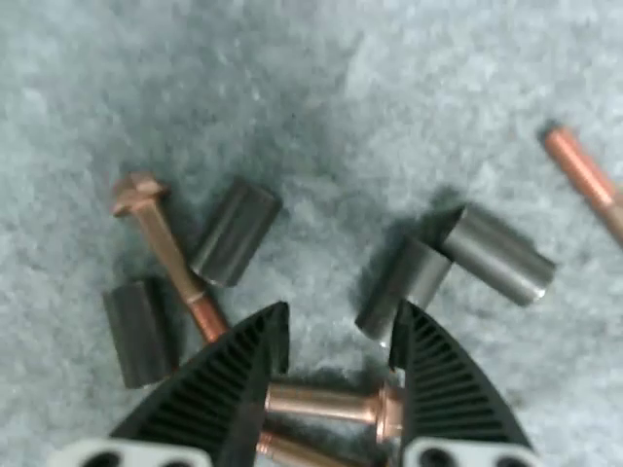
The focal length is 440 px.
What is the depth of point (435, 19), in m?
0.147
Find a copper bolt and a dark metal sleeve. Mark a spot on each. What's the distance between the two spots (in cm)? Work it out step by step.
Copper bolt: pixel (591, 182), depth ≈ 13.8 cm
Dark metal sleeve: pixel (245, 214), depth ≈ 14.0 cm
Difference in the image plane ≈ 10.9 cm
Depth difference = 14.0 - 13.8 = 0.2 cm
Distance = sqrt(difference in the image plane^2 + depth difference^2) = sqrt(10.9^2 + 0.2^2) = 10.9 cm
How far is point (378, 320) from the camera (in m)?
0.137
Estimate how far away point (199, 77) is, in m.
0.152
